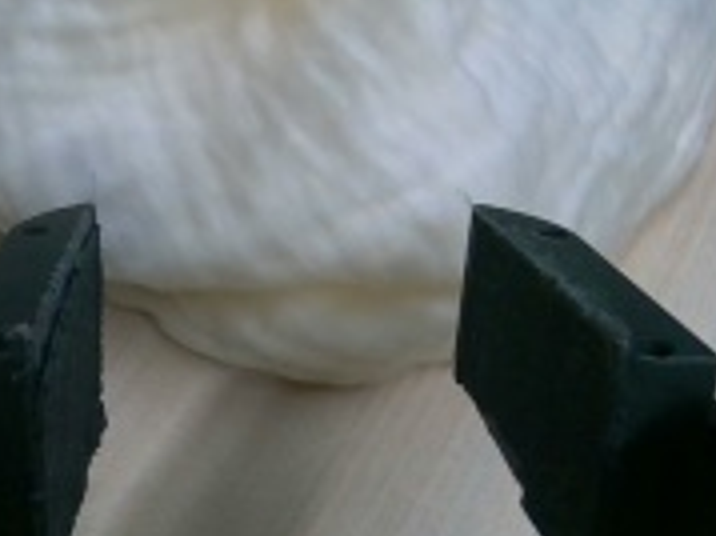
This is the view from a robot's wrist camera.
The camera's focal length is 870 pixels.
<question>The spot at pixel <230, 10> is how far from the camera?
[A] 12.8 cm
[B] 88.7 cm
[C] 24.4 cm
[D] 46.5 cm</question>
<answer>A</answer>
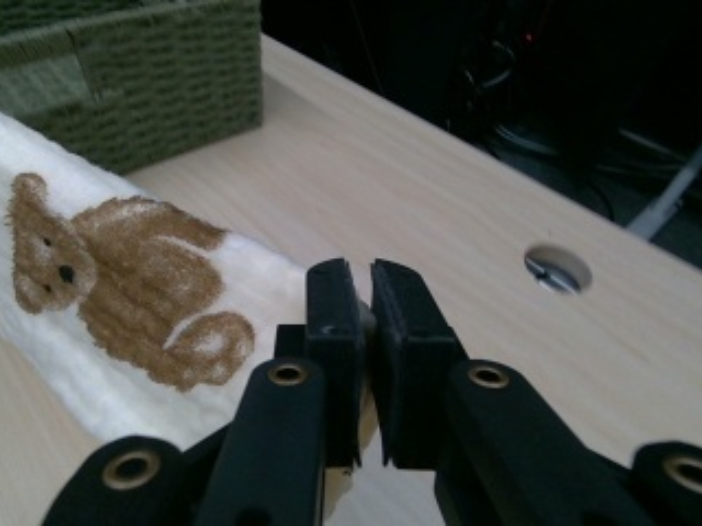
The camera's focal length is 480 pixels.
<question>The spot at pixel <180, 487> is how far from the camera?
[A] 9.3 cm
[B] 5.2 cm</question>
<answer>B</answer>
